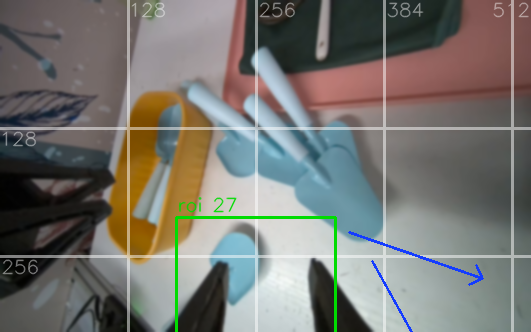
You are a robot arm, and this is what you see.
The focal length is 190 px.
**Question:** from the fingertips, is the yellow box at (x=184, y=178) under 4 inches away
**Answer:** nope

